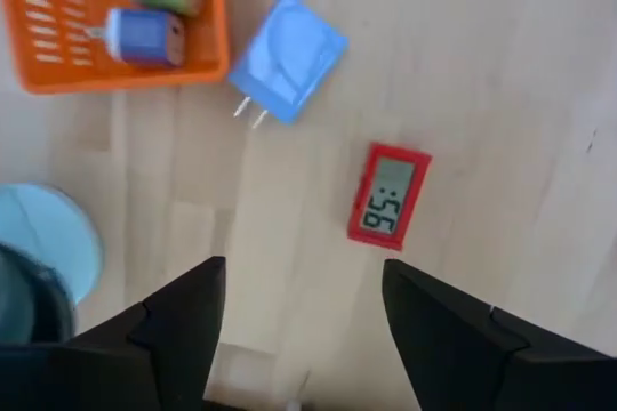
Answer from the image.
Query: What is the lateral distance, with direction, from the gripper tips to the red clock at (x=391, y=196)?
Result: right 64 mm
Query: Find the depth of the red clock at (x=391, y=196).
Result: 225 mm
Query: Check whether the end effector's approach axis comes within 50 mm of the blue plug adapter at (x=288, y=59).
Result: no
Query: How far away does the blue plug adapter at (x=288, y=59) sit from the point where this was shot?
Result: 199 mm
